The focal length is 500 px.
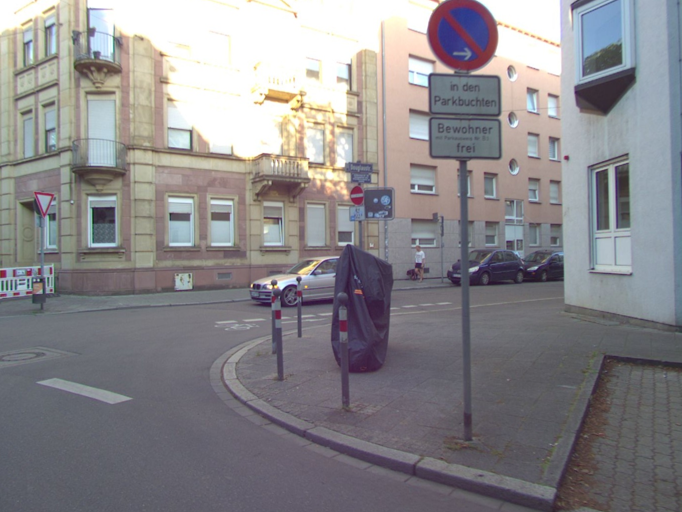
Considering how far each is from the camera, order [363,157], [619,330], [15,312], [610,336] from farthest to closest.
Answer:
[363,157] > [15,312] > [619,330] > [610,336]

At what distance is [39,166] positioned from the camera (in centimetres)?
1819

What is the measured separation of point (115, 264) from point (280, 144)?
8.22 m

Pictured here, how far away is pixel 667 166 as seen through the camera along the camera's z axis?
27.6 feet

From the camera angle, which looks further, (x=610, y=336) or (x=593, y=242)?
(x=593, y=242)

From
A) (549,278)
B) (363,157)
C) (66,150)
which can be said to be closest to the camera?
(66,150)

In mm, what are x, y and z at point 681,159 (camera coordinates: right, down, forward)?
(5269, -1468, 8168)

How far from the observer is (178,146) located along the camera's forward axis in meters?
18.5

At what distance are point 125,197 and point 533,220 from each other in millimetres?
24083

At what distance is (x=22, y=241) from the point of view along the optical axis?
19.2 metres

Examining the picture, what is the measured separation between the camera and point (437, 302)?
622 inches

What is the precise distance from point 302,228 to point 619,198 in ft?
44.5

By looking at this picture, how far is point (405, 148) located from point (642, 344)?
1899 cm

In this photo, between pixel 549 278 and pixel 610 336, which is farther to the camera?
pixel 549 278

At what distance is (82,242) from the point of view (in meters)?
16.8

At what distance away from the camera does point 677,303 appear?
831 centimetres

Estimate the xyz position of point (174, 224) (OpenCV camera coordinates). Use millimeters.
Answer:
(-6297, -1142, 18397)

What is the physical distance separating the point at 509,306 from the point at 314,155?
37.9 ft

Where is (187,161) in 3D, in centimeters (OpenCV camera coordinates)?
(-583, -349, 1843)

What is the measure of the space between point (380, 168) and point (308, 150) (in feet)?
13.2

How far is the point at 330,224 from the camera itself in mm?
22438

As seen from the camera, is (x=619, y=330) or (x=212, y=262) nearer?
(x=619, y=330)

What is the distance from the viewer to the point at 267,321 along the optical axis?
1123 centimetres
